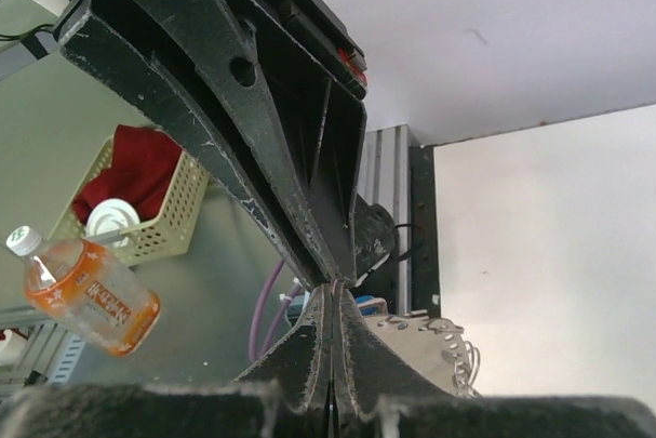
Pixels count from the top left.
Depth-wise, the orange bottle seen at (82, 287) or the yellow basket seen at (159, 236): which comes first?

orange bottle

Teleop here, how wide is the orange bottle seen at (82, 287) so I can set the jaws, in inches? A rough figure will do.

4

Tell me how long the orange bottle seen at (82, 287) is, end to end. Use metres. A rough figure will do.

0.20

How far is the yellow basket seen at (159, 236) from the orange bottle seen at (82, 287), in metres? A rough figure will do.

0.16

